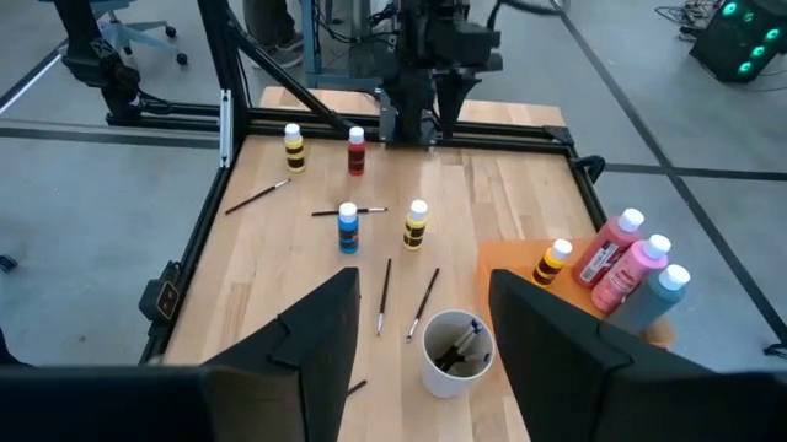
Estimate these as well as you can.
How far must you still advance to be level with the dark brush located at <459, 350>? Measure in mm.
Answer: 325 millimetres
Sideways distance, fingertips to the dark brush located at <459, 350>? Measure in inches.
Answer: 3.0 inches right
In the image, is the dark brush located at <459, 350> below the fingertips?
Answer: yes
